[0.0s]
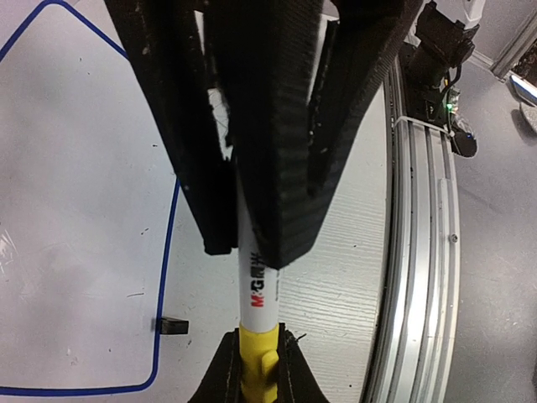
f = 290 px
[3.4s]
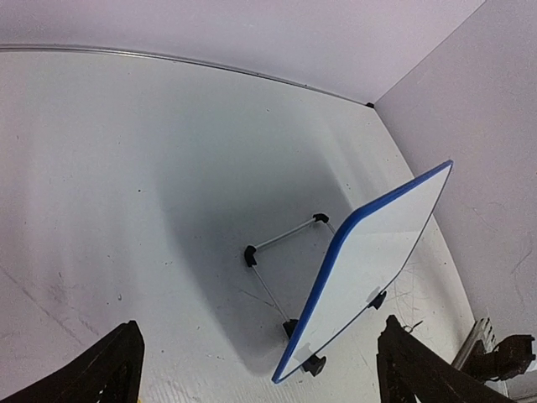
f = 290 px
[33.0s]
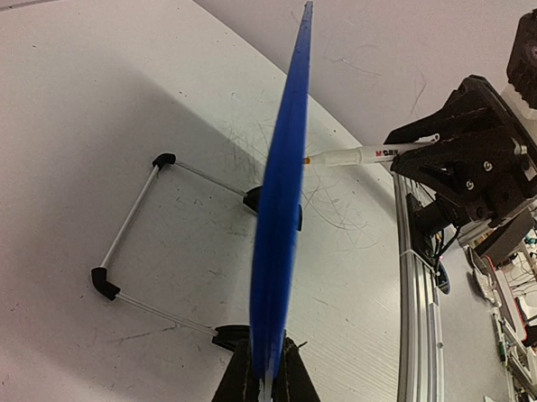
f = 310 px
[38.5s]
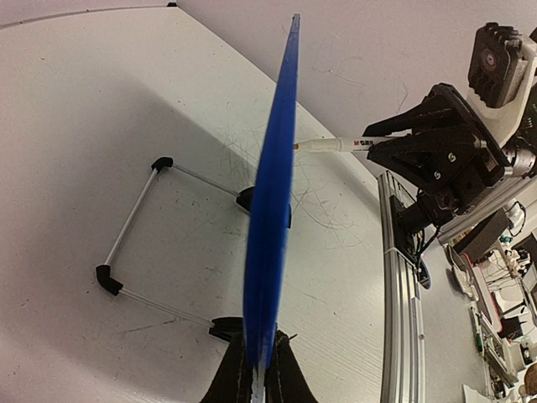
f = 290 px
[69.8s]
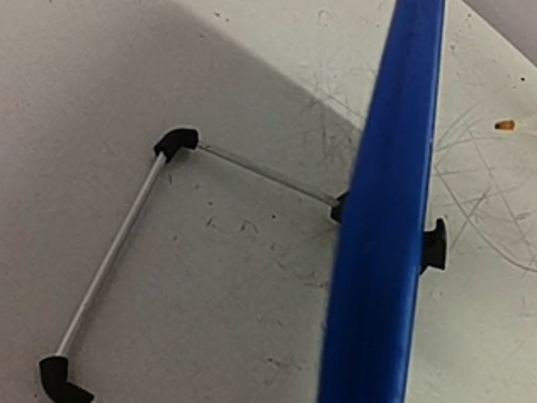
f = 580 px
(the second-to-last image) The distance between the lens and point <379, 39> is 567 mm.
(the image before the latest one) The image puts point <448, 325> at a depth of 501 mm.
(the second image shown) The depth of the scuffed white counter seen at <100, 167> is 291 mm.
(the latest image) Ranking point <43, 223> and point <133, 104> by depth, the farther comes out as point <133, 104>.
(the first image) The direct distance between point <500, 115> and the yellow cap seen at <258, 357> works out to 629 mm.
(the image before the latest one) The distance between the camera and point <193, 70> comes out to 466 mm.
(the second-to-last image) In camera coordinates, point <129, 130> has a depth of 296 mm.
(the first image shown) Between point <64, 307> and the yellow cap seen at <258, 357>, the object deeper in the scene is point <64, 307>.
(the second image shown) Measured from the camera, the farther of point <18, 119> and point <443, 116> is point <443, 116>.
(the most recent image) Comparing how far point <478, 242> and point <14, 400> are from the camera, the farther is point <478, 242>.
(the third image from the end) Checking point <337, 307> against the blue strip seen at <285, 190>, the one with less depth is the blue strip seen at <285, 190>.
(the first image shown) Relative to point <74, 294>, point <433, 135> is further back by 196 mm.
